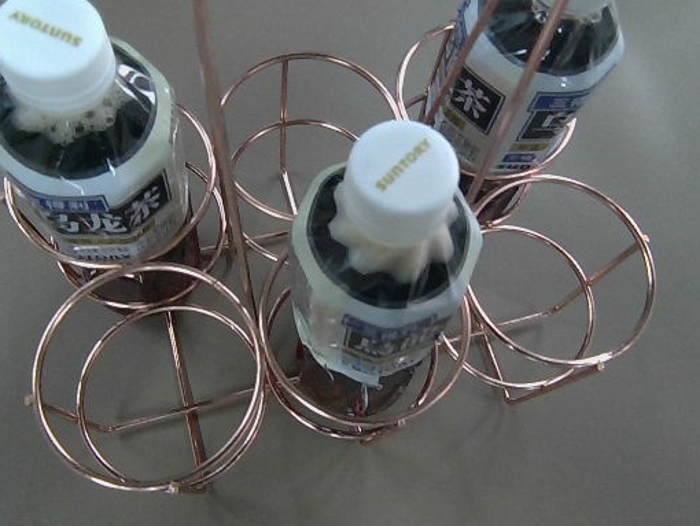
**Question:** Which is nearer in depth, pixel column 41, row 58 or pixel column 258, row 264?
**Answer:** pixel column 41, row 58

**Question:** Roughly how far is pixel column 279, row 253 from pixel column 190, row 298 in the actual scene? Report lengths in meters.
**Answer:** 0.059 m

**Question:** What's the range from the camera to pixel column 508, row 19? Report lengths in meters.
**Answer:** 0.230 m

